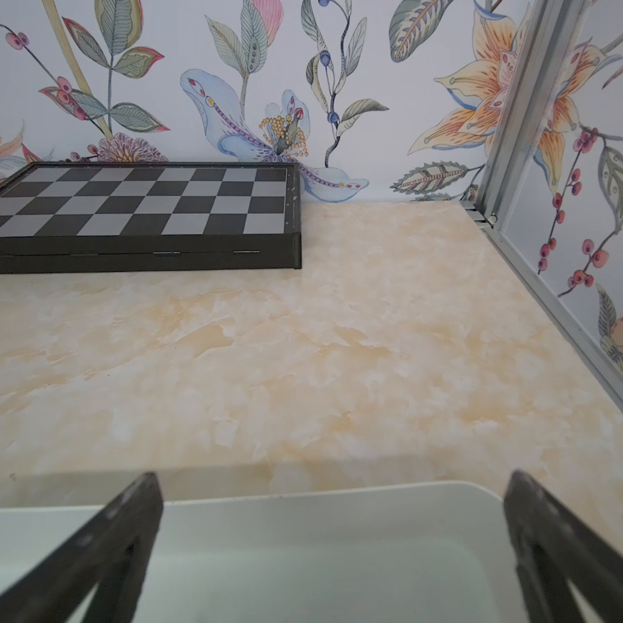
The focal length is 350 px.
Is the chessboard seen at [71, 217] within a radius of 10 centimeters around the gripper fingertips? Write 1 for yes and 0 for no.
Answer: 0
